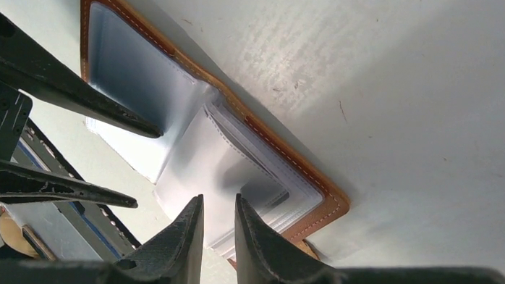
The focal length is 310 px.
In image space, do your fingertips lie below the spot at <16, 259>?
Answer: no
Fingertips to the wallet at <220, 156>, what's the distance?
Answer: 2.2 cm
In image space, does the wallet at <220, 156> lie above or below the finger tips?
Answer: above
